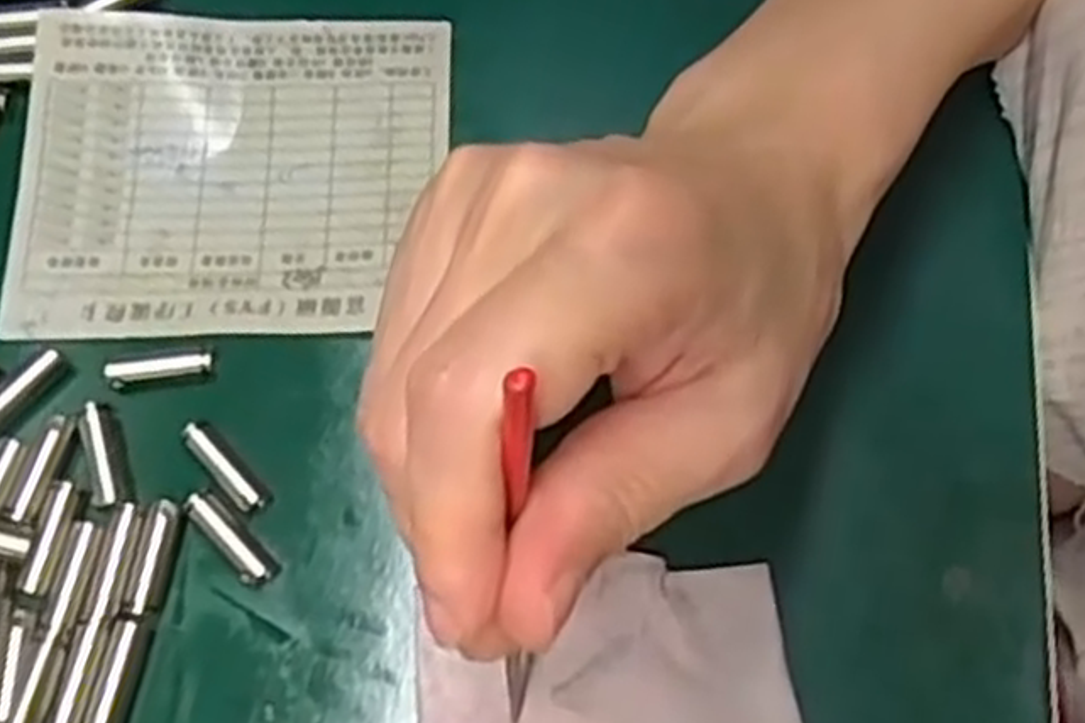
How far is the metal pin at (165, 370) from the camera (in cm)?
28.6
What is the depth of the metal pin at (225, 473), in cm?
27.7
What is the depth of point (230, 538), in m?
0.269
